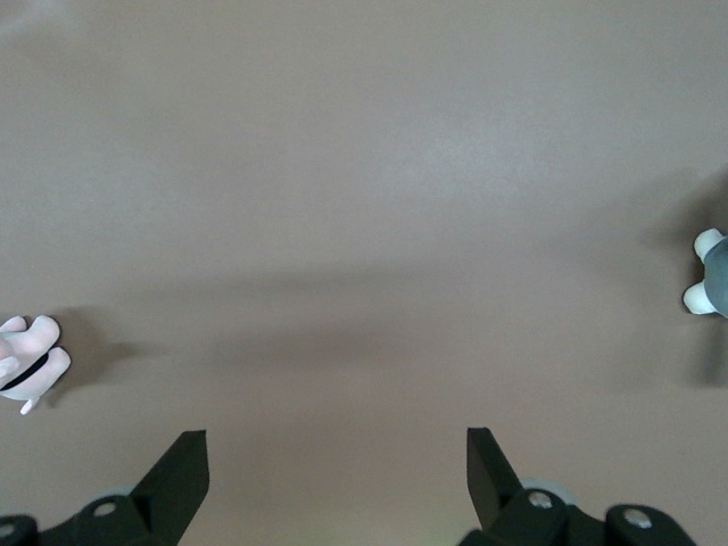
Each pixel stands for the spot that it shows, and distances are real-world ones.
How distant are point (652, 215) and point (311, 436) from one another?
561 mm

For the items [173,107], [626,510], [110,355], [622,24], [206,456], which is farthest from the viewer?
[110,355]

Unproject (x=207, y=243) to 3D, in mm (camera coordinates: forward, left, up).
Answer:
(625, 226, 44)

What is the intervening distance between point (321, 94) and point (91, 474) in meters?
0.688

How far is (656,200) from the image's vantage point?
1.848ft

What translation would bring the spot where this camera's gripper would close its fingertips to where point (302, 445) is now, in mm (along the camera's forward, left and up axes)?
(495, 86, -196)

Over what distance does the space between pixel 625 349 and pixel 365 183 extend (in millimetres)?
419

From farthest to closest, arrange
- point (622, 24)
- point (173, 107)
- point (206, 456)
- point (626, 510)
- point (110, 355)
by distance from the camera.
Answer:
point (110, 355)
point (173, 107)
point (622, 24)
point (206, 456)
point (626, 510)

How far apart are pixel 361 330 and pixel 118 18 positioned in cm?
53.8

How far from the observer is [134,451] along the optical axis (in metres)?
0.685

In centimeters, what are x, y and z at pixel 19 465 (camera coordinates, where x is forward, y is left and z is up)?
(70.8, 56.2, -31.0)

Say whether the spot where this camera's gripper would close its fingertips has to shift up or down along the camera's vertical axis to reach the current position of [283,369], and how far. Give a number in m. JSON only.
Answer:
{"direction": "down", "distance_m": 0.078}

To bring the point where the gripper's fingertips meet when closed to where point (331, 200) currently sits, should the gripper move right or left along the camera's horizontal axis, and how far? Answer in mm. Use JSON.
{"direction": "left", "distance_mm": 37}

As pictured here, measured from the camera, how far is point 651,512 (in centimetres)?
9.5

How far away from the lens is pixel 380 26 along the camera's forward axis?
56.2 centimetres

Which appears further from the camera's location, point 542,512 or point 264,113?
point 264,113

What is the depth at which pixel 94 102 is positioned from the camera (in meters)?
0.609

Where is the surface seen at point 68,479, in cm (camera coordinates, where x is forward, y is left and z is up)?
(70.4, 48.1, -33.1)

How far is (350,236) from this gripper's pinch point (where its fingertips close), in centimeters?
45.6

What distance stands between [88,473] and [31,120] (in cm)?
54.6

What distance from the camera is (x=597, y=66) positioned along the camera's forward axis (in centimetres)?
54.6

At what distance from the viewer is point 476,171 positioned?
578mm

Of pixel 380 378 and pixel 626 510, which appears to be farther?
pixel 380 378

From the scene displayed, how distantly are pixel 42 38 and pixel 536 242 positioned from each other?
0.730m

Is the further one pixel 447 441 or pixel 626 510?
pixel 447 441

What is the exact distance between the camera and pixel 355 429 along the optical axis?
647 mm

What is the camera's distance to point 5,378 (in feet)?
1.924
